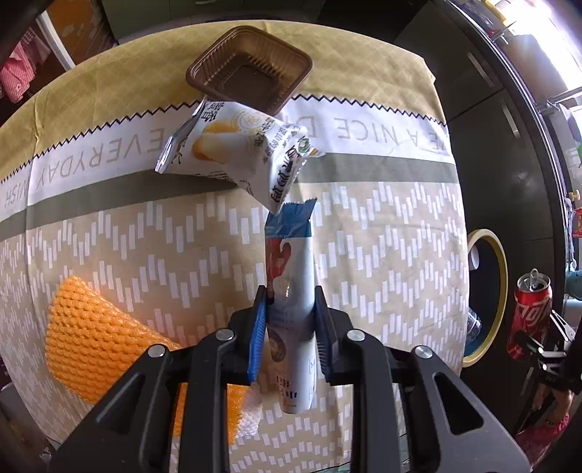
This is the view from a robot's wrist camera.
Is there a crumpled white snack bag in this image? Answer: yes
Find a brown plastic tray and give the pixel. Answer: 251,66
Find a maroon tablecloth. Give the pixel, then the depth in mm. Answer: not found
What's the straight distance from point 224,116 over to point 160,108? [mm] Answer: 74
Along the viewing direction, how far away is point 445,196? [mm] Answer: 178
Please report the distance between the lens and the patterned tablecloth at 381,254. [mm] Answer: 155
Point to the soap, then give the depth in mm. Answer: not in view
